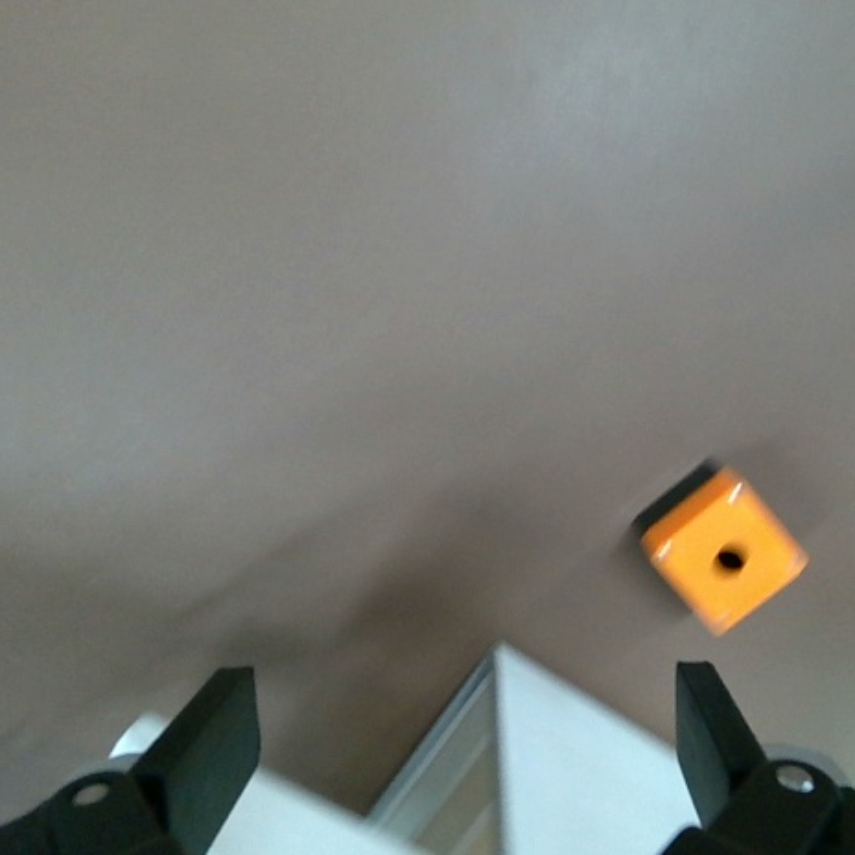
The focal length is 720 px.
Does the width of the tiny orange-capped button exceed 1.4 inches? -> Yes.
If I'm looking through this camera, how far away is the tiny orange-capped button? -> Approx. 18.4 inches.
